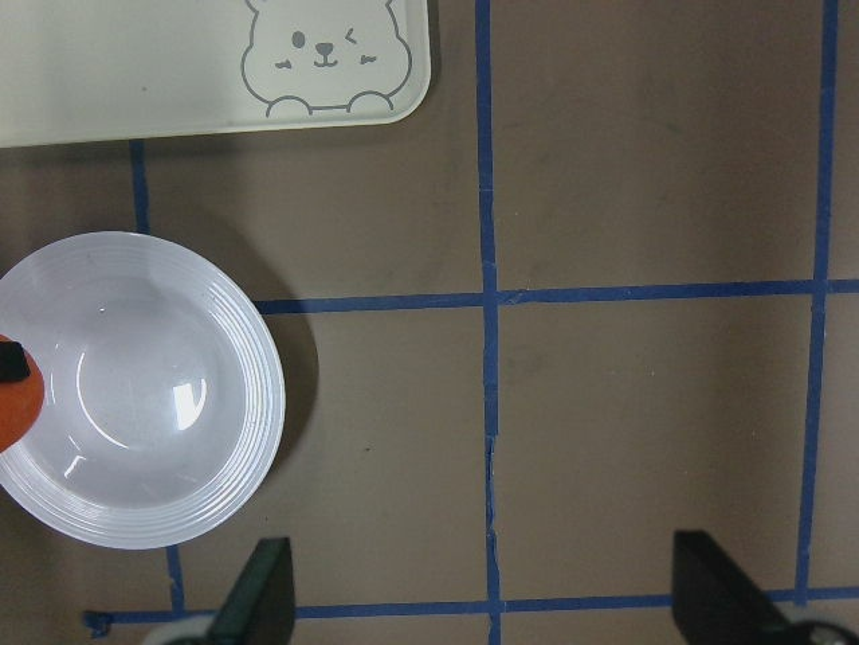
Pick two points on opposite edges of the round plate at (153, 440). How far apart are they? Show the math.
Actual span ≈ 22.3 cm
Edges: (142, 235), (142, 547)
Span in pixels = 547 - 235 = 312 px
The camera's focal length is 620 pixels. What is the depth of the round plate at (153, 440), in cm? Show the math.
Depth = focal length * actual span / span in pixels = 620 * 22.3 / 312 = 44.3 cm
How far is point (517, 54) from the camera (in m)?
0.424
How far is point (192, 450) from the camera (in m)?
0.457
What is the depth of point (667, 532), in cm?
47.5
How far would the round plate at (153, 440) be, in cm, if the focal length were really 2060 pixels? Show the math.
Depth = focal length * actual span / span in pixels = 2060 * 22.3 / 312 = 147.2 cm
